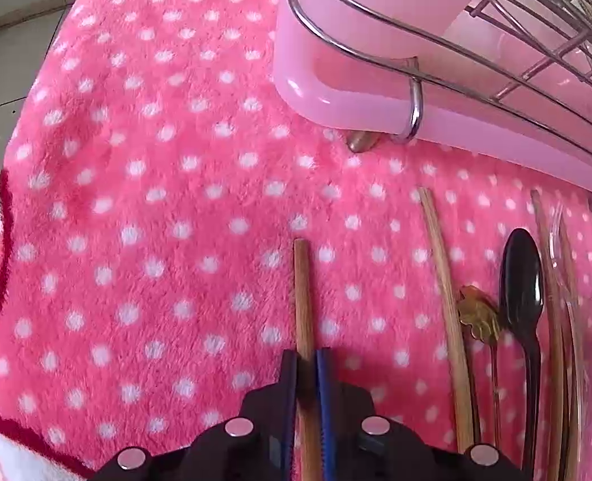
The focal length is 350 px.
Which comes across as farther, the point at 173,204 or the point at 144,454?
the point at 173,204

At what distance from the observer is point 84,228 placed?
11.1 cm

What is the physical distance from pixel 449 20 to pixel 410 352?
0.125 metres

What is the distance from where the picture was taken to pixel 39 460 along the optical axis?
8.4cm

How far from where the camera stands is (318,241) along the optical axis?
131 mm

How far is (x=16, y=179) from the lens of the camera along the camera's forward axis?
104mm

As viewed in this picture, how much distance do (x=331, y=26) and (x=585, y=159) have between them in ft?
0.482

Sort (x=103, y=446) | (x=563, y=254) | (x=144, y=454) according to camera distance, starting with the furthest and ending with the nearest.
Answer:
(x=563, y=254), (x=103, y=446), (x=144, y=454)

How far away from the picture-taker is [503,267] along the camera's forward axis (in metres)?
0.138

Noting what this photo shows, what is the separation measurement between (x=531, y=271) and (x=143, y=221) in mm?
168

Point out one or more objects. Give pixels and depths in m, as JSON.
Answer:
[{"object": "wooden chopstick", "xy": [303, 297], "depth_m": 0.121}]

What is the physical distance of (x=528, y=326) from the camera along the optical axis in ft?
0.442

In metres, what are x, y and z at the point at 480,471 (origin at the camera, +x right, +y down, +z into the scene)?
(0.040, 0.049, 0.055)

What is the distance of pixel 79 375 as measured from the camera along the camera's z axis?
3.84 inches

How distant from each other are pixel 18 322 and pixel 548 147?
0.763 ft

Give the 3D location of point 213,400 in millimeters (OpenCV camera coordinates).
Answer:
(-29, 54, 109)

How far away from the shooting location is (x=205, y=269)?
4.66 inches

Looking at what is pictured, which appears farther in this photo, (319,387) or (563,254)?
(563,254)
